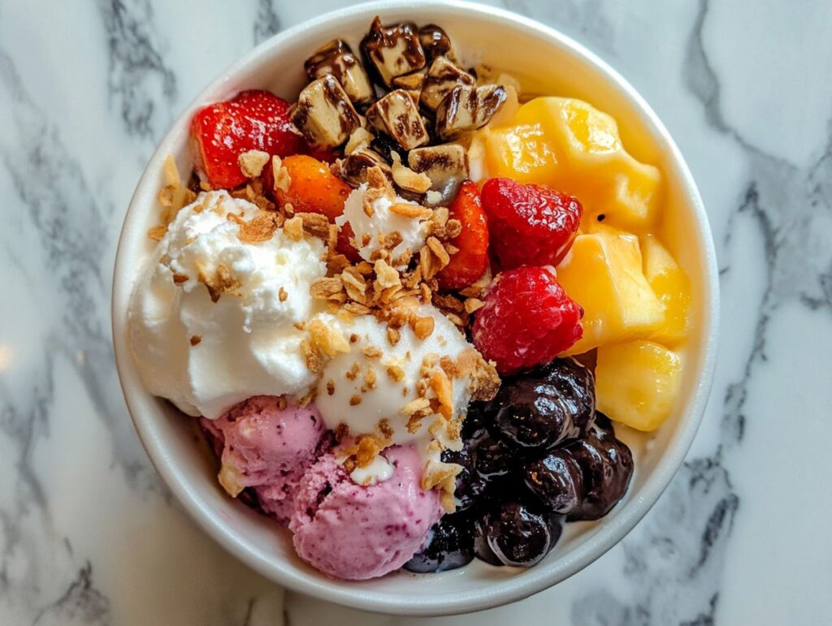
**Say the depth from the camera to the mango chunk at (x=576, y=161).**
Maybe 280 millimeters.

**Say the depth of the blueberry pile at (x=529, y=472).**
Maybe 270 millimeters.

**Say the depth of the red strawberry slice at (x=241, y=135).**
Maybe 276 millimeters.

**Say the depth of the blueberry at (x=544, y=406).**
Maybe 266 millimeters.

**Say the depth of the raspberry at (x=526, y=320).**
Maybe 264 millimeters.

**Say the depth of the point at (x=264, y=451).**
Maybe 266 millimeters.

